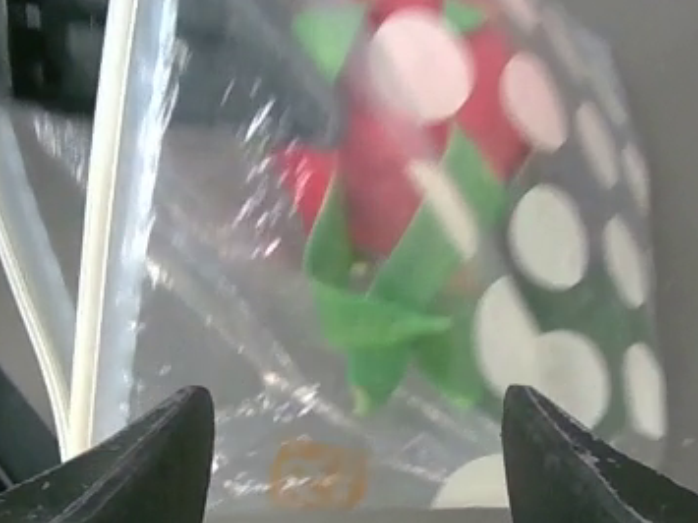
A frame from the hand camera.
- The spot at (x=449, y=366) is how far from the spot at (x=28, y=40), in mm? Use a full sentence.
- The 3D distance between the spot at (x=28, y=40) and the spot at (x=449, y=366) comes to 125 mm.
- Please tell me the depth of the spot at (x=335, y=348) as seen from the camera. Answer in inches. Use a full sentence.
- Measured from the camera, the spot at (x=335, y=348) is 7.2 in away.
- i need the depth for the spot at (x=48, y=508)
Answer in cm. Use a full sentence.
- The depth of the spot at (x=48, y=508) is 8.6 cm.
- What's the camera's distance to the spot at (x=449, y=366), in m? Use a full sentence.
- The depth of the spot at (x=449, y=366) is 0.184 m.
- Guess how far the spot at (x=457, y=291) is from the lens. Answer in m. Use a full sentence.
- Along the camera's viewing axis, the spot at (x=457, y=291) is 0.190 m out.
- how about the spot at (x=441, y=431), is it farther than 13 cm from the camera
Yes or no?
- yes
